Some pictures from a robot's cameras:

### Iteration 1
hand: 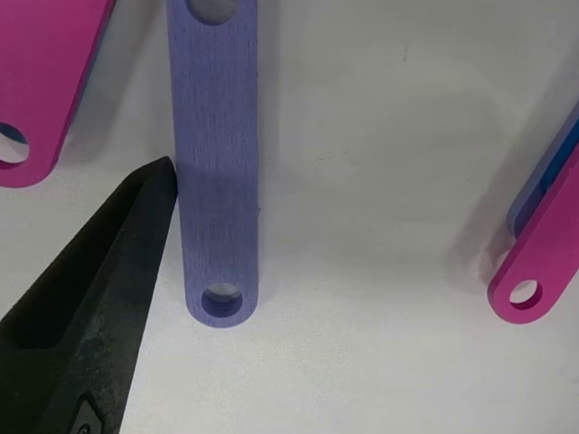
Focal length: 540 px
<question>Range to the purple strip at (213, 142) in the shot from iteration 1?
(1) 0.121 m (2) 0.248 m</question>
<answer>1</answer>

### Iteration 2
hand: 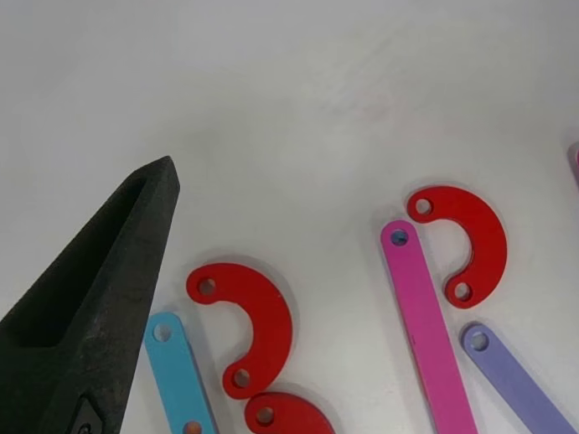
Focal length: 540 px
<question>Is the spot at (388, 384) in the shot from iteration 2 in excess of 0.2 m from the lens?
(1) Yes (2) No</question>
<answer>1</answer>
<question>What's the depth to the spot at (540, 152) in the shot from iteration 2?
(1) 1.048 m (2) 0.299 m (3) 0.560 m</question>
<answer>2</answer>
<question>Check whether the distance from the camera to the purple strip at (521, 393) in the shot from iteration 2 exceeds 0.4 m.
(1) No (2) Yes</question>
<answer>1</answer>
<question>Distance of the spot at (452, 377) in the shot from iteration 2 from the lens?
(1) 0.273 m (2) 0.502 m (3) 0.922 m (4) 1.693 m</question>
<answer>1</answer>
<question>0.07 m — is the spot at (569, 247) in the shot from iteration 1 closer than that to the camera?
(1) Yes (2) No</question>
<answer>2</answer>
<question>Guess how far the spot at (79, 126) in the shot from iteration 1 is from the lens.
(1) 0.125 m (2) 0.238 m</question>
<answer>1</answer>
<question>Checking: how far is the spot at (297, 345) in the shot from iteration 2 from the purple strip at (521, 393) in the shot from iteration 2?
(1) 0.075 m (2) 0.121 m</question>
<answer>2</answer>
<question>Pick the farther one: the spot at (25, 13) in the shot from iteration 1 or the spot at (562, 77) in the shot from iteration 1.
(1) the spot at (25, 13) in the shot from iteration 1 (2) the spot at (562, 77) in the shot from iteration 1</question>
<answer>2</answer>
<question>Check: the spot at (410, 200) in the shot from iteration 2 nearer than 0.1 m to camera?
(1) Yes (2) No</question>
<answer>2</answer>
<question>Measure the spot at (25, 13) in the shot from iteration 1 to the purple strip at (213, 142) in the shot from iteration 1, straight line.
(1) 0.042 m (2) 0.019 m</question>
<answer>1</answer>
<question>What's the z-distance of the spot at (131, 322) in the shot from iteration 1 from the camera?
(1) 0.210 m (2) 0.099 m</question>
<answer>2</answer>
